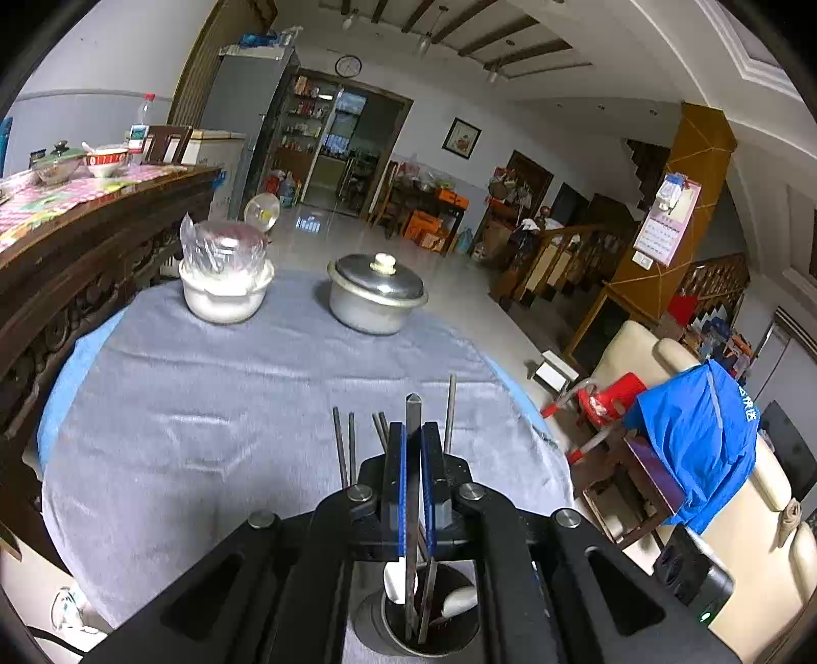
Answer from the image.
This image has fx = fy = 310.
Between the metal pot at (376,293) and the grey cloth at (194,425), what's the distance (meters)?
About 0.38 meters apart.
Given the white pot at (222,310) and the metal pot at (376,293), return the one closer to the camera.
It's the white pot.
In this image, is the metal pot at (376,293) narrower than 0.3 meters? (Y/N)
Y
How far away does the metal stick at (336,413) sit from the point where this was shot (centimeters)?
Maybe 42 centimeters.
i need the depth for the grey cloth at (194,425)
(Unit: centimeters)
31 centimeters from the camera.
